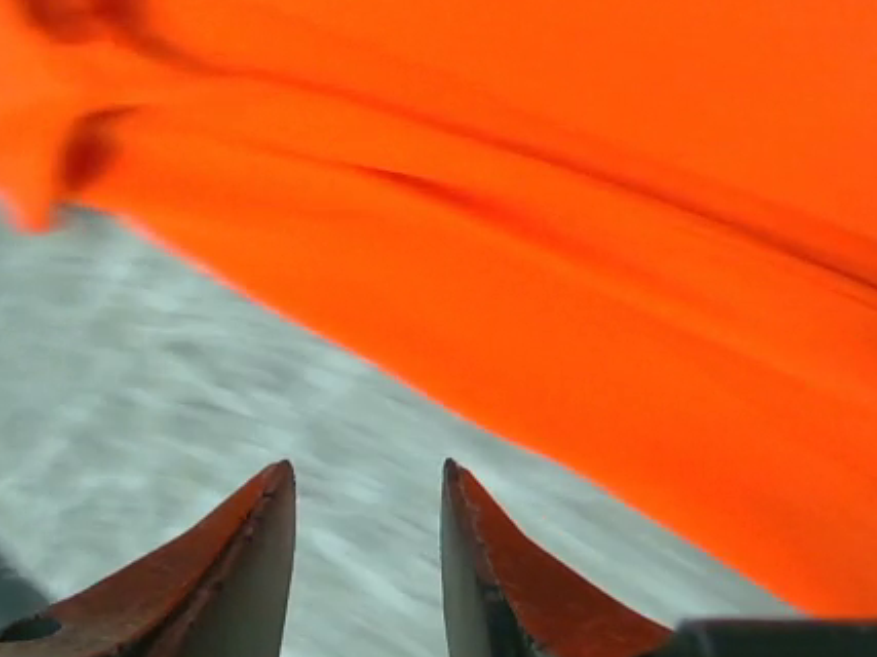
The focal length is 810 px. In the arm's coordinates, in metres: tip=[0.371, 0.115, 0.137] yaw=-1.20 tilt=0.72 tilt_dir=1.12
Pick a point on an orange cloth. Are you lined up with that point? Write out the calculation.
Orange cloth: pixel (654, 177)
Spot straight below the gripper: (586, 317)
Offset right in the image: about 0.015 m
Offset up in the image: about 0.042 m
Image right, in the arm's axes = (cos(yaw), sin(yaw)) = (cos(-1.20), sin(-1.20)) = (0.362, -0.932)
Image up, in the arm's axes = (-sin(yaw), cos(yaw)) = (0.932, 0.362)
Move = offset right * image right + offset up * image up = 0.015 * (0.362, -0.932) + 0.042 * (0.932, 0.362) = (0.045, 0.001) m
New position = tip + move = (0.371, 0.115) + (0.045, 0.001) = (0.416, 0.116) m
Length of the move = sqrt(0.045^2 + 0.001^2) = 0.045 m
Lined up (within 0.02 m)? 0.045 >= 0.02, so no
